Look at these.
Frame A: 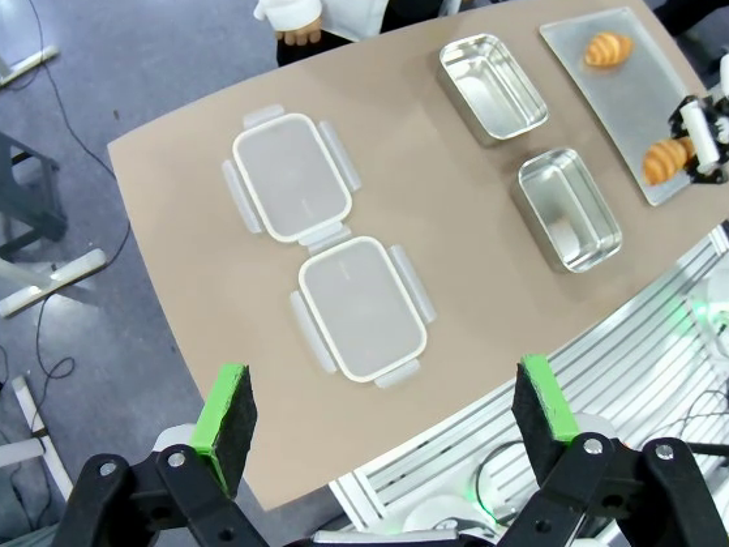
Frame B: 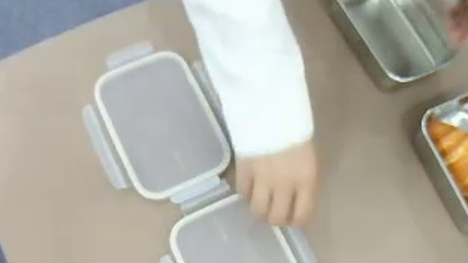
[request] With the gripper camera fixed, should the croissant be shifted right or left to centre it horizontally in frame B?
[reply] Left
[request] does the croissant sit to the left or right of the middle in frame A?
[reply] Right
